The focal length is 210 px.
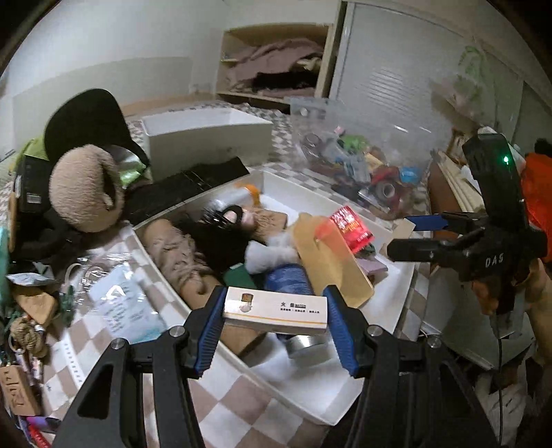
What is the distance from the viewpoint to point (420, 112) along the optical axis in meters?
0.690

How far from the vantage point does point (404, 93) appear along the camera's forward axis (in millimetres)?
684

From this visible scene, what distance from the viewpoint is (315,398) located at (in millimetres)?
160

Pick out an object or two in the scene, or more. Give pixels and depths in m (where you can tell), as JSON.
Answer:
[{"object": "blue cylinder", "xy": [286, 279], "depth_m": 0.208}, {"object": "clear plastic bin", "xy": [365, 138]}, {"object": "small white matchbox", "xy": [276, 310], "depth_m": 0.103}]

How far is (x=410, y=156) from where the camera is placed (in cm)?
32.5

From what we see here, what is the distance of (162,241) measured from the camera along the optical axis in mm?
224

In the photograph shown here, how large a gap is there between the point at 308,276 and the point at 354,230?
0.324 feet

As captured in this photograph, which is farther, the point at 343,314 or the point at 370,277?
the point at 370,277

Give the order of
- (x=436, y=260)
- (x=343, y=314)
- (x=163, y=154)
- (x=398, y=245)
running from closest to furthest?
(x=343, y=314) → (x=436, y=260) → (x=398, y=245) → (x=163, y=154)

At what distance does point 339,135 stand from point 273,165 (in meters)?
0.202

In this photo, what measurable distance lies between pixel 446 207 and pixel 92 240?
2.346 feet

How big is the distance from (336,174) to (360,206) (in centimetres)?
9.7

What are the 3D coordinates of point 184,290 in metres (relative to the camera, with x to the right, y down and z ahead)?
(-0.091, 0.055, 0.197)

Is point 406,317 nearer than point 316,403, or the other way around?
point 316,403

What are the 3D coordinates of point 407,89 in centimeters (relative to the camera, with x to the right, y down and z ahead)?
(62.6, -68.9, 66.5)

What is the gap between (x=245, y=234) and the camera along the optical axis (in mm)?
269

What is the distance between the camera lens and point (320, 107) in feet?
1.249

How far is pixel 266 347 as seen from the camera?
0.197 meters
